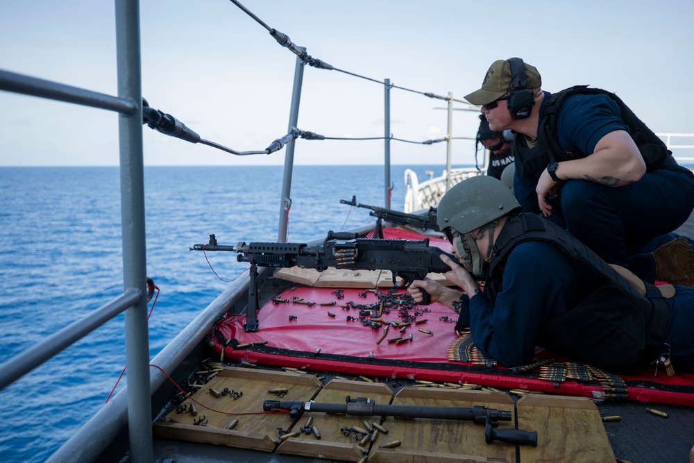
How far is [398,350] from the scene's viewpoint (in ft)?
11.5

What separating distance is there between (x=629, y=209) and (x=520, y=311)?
1.44m

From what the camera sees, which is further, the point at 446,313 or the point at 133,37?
the point at 446,313

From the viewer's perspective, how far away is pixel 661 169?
149 inches

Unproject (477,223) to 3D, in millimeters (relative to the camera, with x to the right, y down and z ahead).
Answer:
(783, -46, 3004)

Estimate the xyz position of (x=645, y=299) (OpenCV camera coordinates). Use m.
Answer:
(1.80, 0.41, 3.04)

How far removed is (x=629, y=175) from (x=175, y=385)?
3157 mm

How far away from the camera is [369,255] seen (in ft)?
13.4

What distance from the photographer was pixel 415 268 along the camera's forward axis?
391cm

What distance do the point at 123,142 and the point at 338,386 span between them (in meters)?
1.82

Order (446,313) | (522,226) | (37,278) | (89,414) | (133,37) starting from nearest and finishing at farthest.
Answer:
1. (133,37)
2. (522,226)
3. (446,313)
4. (89,414)
5. (37,278)

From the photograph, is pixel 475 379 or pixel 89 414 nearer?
pixel 475 379

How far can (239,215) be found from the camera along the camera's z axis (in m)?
60.4

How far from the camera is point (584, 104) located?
139 inches

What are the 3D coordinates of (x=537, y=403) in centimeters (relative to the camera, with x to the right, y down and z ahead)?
(102, 93, 270)

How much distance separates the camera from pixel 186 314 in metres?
26.7

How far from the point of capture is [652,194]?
11.9 feet

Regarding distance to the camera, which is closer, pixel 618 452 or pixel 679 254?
pixel 618 452

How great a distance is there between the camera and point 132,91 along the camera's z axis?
69.7 inches

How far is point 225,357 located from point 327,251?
1.14 m

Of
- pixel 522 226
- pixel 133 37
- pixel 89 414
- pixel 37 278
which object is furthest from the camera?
pixel 37 278

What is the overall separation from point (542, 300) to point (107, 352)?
2269cm

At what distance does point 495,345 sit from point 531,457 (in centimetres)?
94
